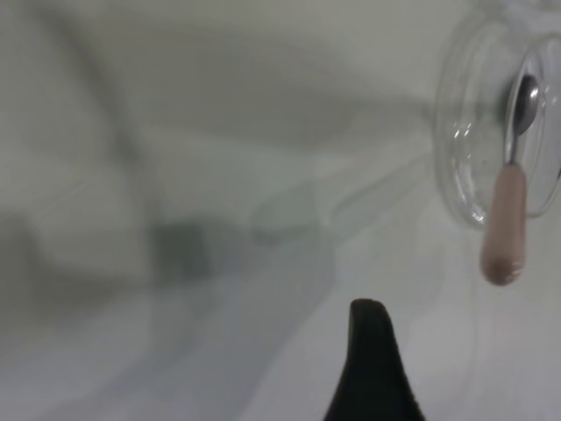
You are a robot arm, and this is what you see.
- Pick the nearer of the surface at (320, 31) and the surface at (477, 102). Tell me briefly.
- The nearer one is the surface at (320, 31).
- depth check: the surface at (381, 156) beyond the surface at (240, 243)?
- yep
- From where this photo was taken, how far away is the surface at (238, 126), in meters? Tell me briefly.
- Approximately 0.14 meters.
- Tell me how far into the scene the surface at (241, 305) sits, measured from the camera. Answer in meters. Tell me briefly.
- 0.15 meters from the camera.
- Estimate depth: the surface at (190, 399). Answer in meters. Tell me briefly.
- The camera is 0.14 meters from the surface at (190, 399).
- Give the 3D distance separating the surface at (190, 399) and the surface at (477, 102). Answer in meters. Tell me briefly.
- They're about 0.17 meters apart.
